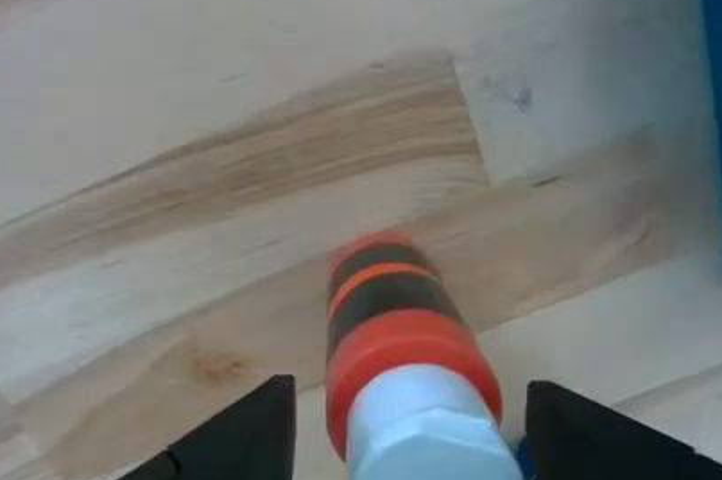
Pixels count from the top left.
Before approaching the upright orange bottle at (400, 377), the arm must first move 0 centimetres to the left and 1 centimetre up.
